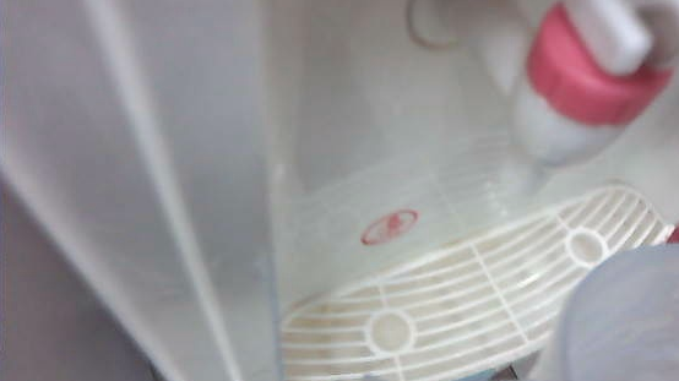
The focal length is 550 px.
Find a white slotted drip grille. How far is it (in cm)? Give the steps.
Pixel: (472, 306)
Edge pixels: (453, 244), (499, 365)
Span in pixels = sqrt((499 - 453)^2 + (365 - 244)^2) = 129 px
Physical span: about 6.3 cm
Distance from the camera = focal length * physical span / span in pixels = 550 * 6.3 / 129 = 26.9 cm
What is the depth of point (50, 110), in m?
0.07
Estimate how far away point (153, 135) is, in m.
0.07
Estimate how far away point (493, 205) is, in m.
0.27
